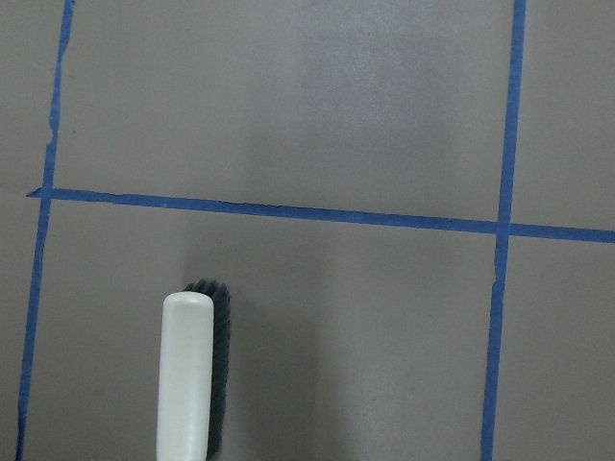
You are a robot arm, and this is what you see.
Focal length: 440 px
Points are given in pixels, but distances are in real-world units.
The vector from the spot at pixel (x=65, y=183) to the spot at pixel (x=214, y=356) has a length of 0.21 m.
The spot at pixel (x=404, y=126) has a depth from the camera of 0.38 m.
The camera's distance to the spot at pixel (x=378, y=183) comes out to 0.38 m.
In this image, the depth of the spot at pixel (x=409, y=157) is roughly 0.38 m.
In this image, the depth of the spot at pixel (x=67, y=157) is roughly 0.41 m.
